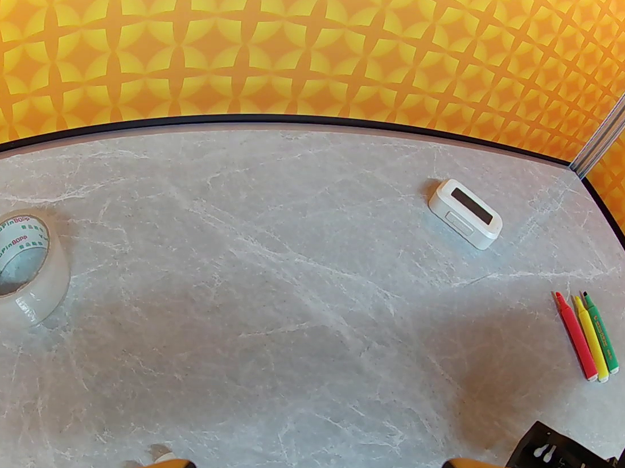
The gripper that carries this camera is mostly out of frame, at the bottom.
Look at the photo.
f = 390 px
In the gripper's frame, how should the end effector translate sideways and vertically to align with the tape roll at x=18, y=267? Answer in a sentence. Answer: Aligning the claw with the tape roll at x=18, y=267 in the gripper frame takes 9.9 inches to the left and 0.9 inches down.
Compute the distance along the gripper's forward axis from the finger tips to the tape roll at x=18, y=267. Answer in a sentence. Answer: Along the tool axis, the tape roll at x=18, y=267 sits beyond the tool tip by 7.7 inches.
